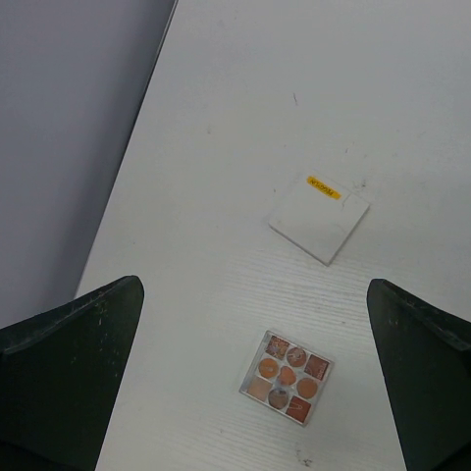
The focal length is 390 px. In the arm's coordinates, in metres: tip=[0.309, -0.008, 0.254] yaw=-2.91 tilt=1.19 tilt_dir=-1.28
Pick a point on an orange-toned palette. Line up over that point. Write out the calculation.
Orange-toned palette: pixel (287, 377)
Spot straight below the gripper: (299, 331)
Error right in the picture ≈ -0.012 m
Error up in the picture ≈ -0.042 m
Picture right, in the arm's axes = (cos(yaw), sin(yaw)) = (cos(-2.91), sin(-2.91)) = (-0.973, -0.230)
Picture up, in the arm's axes = (-sin(yaw), cos(yaw)) = (0.230, -0.973)
Move = error right × picture right + error up × picture up = -0.012 × (-0.973, -0.230) + (-0.042) × (0.230, -0.973) = (0.002, 0.044) m
New position = tip + move = (0.309, -0.008) + (0.002, 0.044) = (0.311, 0.036) m
Distance to move = √(0.002² + 0.044²) = 0.044 m
Already lined up (within 0.02 m)? 0.044 ≥ 0.02, so no
